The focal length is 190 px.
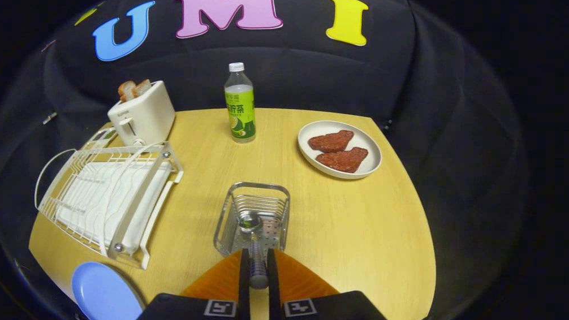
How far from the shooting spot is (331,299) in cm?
5.8

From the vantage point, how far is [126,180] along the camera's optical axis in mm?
307

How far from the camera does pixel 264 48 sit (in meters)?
0.512

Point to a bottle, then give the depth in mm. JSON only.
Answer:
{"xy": [239, 104], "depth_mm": 368}

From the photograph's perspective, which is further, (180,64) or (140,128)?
(180,64)

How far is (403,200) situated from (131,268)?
57.0cm

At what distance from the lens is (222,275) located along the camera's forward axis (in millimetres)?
87

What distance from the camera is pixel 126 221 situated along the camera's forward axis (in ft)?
0.565

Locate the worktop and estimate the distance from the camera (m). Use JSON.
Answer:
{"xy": [358, 234], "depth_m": 0.284}

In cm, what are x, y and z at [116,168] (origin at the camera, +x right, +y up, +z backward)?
(-42.9, -0.9, -33.1)

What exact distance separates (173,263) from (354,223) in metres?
0.320

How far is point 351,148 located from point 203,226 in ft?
1.294

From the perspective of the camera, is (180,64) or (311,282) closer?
(311,282)

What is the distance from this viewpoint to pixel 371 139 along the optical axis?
0.456 metres

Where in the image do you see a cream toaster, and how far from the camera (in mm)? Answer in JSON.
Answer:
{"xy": [143, 116], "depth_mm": 333}

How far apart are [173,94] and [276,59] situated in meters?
0.406

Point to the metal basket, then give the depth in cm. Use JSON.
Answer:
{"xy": [253, 218], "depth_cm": 26.7}

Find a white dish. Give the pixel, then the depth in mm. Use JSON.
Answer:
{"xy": [369, 163], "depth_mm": 416}

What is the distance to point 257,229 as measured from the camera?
0.260 meters

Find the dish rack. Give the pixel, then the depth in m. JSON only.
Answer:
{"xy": [109, 202], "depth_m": 0.255}

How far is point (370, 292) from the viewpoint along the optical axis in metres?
0.198

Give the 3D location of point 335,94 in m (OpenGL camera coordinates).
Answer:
(0.206, 0.300, -0.672)

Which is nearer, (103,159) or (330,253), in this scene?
(330,253)
